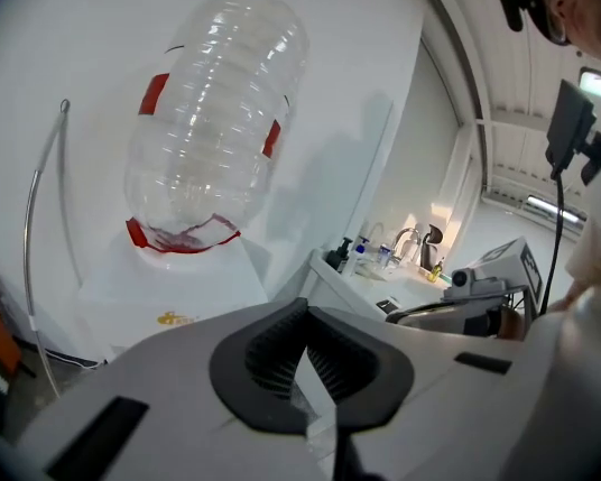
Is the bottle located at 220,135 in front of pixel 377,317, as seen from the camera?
yes

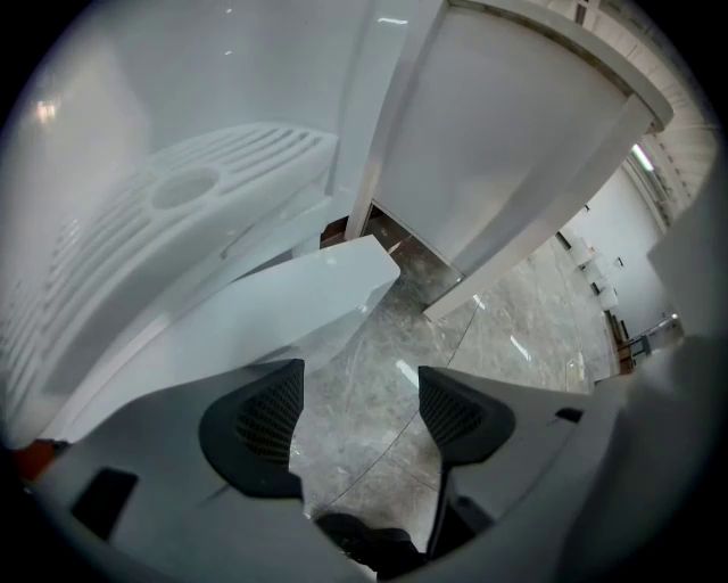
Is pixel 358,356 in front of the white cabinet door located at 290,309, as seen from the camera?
no

